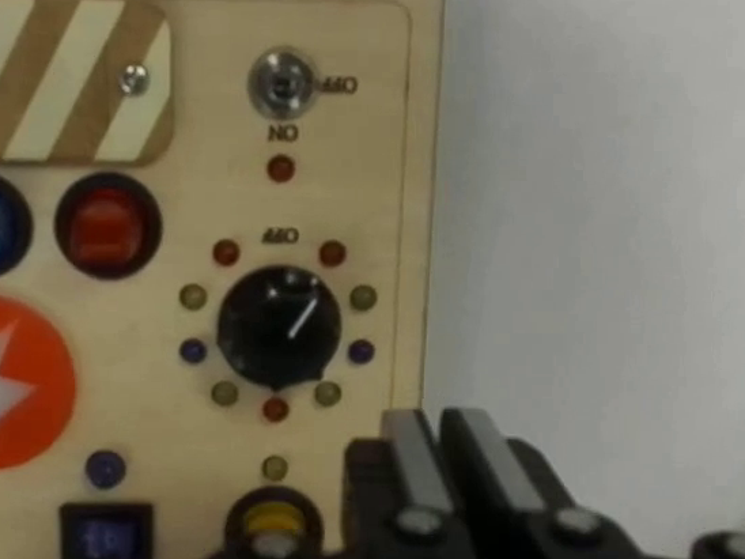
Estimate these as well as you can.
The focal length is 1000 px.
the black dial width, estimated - 2.5 centimeters
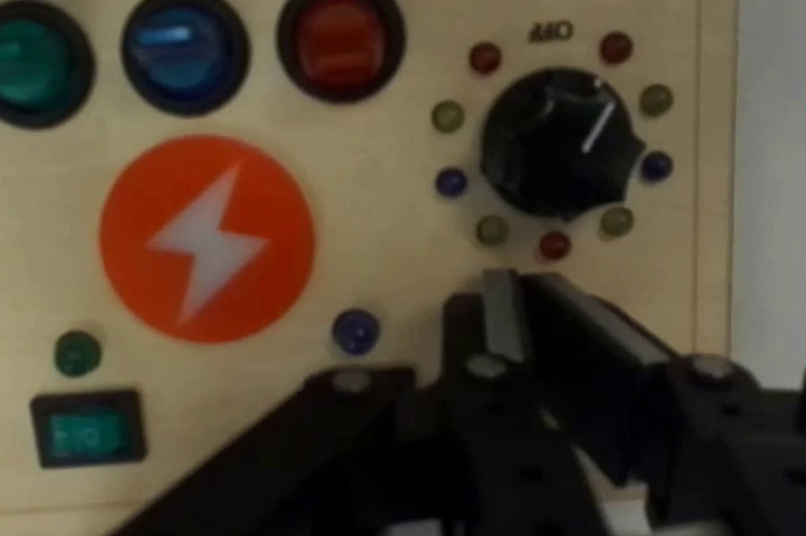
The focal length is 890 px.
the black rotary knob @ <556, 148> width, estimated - 2.6 centimeters
